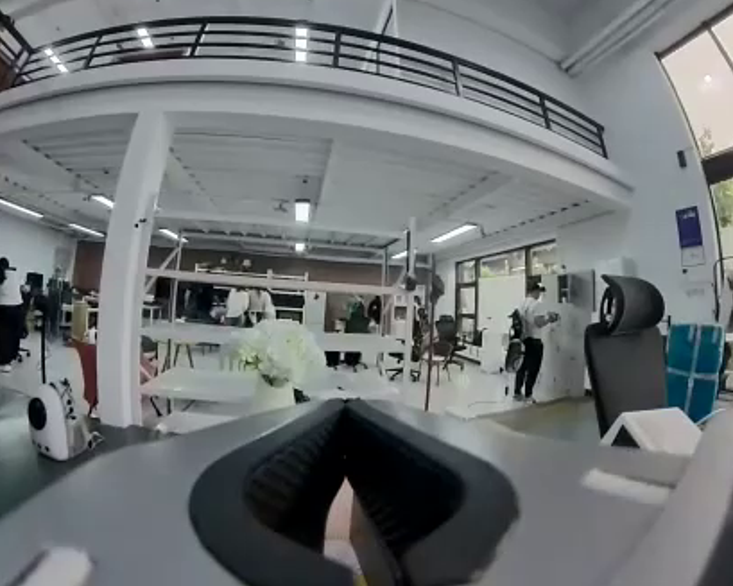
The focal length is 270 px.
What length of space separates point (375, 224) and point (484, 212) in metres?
2.025

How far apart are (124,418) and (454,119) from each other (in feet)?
11.855

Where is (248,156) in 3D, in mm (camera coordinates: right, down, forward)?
(-1376, -1588, 2747)

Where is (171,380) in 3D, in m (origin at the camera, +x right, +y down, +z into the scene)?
(-1.575, 0.749, 1.860)

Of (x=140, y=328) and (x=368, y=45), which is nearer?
(x=140, y=328)

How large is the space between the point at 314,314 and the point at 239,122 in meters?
6.035

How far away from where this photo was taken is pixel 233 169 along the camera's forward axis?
3.015 m

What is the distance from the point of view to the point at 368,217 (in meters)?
4.775

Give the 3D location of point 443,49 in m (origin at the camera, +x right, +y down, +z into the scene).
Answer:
(1.000, -2.950, 2.518)

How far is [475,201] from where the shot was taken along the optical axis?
346.3cm

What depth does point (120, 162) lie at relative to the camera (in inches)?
96.69

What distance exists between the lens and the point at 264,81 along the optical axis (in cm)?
162.6

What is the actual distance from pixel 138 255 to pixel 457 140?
2.716 m

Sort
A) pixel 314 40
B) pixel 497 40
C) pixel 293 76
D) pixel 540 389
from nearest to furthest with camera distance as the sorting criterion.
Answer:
pixel 293 76, pixel 314 40, pixel 497 40, pixel 540 389

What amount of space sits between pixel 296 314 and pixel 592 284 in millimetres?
6570

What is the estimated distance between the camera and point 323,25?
1942mm

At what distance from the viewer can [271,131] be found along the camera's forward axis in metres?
1.904

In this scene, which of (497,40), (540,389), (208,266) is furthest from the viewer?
(208,266)

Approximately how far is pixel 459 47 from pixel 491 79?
638mm

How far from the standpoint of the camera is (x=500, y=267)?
228.68 inches

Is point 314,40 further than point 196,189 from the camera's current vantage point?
No

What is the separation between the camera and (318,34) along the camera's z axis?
2057mm

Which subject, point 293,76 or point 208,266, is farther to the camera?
point 208,266
